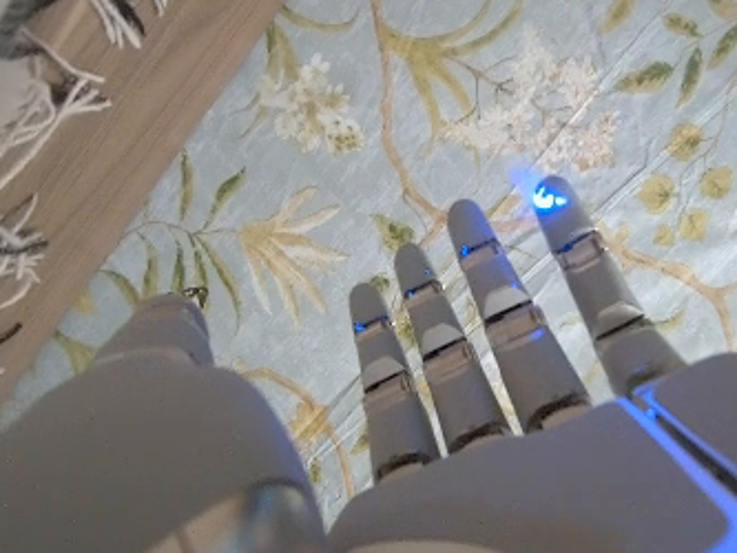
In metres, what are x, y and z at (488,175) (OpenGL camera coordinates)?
(0.112, 0.084, -0.449)

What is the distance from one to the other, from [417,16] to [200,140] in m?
0.221

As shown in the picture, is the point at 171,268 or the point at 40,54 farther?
the point at 171,268

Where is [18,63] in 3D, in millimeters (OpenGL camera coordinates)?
(-177, 100, -297)

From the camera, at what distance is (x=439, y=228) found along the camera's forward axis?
0.457 m

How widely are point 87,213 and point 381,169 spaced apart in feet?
0.793

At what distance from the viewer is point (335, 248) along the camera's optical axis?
1.551ft

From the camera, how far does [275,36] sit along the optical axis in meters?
0.475

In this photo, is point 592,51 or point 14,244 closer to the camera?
point 14,244

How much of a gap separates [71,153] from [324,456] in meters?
0.304

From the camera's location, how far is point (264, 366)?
0.488 meters

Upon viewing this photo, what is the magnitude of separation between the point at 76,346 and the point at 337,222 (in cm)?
27.6

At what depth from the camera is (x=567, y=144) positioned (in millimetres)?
437

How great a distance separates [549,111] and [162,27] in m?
0.308

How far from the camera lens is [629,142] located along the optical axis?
428 millimetres

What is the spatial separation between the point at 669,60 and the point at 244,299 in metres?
0.436

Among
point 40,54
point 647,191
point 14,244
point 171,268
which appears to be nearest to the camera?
point 40,54

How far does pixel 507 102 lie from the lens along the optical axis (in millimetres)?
444

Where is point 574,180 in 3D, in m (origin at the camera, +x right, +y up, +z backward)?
(0.190, 0.081, -0.437)

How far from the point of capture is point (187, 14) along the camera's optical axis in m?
0.385

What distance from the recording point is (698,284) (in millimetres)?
421

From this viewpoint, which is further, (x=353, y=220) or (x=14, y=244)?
(x=353, y=220)

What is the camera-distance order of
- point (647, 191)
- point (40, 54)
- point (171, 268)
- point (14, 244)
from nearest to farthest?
point (40, 54), point (14, 244), point (647, 191), point (171, 268)
